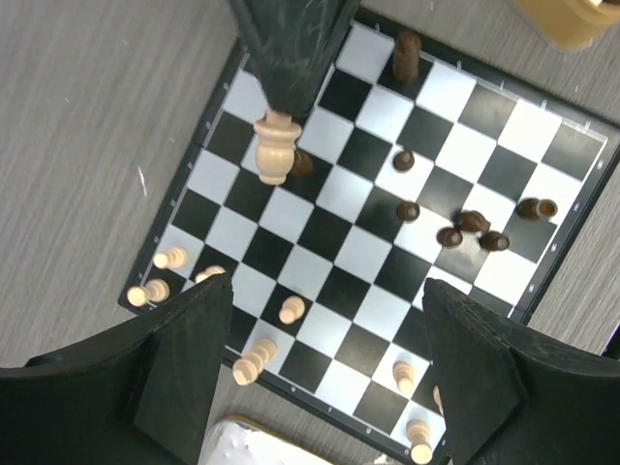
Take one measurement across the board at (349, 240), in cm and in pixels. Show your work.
Real span ~ 28.0 cm
Opposite edges: (269, 387), (455, 51)
Span in pixels = sqrt((455 - 269)**2 + (387 - 51)**2) = 384 px
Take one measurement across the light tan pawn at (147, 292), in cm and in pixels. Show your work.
Real span ~ 3.0 cm
Opposite edges: (129, 300), (168, 285)
Span in pixels = sqrt((168 - 129)**2 + (300 - 285)**2) = 42 px
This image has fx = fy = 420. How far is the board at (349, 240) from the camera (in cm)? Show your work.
Distance = focal length * real span / span in pixels = 420 * 28.0 / 384 = 30.6 cm
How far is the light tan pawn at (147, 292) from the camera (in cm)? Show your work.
Distance = focal length * real span / span in pixels = 420 * 3.0 / 42 = 30.0 cm
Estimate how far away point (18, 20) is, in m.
0.349
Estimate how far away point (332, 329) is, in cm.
30.9
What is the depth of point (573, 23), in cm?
26.6
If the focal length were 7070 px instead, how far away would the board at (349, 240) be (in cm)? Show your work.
Distance = focal length * real span / span in pixels = 7070 * 28.0 / 384 = 515.5 cm
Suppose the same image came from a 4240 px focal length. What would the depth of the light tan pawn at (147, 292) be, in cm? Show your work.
Distance = focal length * real span / span in pixels = 4240 * 3.0 / 42 = 302.9 cm
